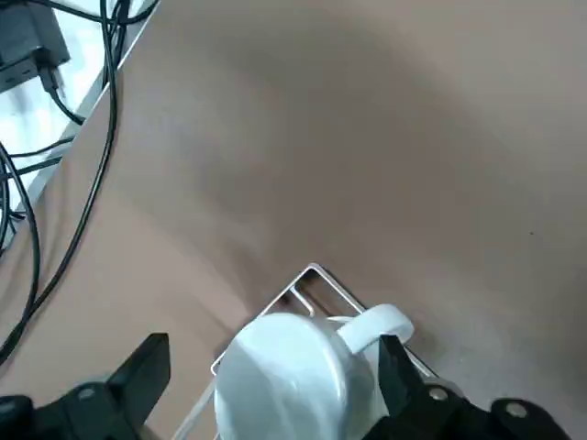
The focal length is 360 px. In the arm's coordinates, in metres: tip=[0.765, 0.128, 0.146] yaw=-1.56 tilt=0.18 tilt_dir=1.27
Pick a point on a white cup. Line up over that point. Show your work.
White cup: pixel (296, 380)
Going straight down, the gripper lands at: (276, 340)
Offset right in the picture ≈ 0.013 m
Offset up in the picture ≈ -0.009 m
Picture right, in the arm's axes = (cos(yaw), sin(yaw)) = (cos(-1.56), sin(-1.56)) = (0.011, -1.000)
Picture up, in the arm's axes = (-sin(yaw), cos(yaw)) = (1.000, 0.011)
Move = offset right · picture right + offset up · picture up = 0.013 · (0.011, -1.000) + (-0.009) · (1.000, 0.011) = (-0.009, -0.013) m
Target = tip + move = (0.765, 0.128) + (-0.009, -0.013) = (0.756, 0.115) m
Distance to move = √((-0.009)² + (-0.013)²) = 0.016 m
Lined up already (within 0.02 m)? 0.016 < 0.02, so yes
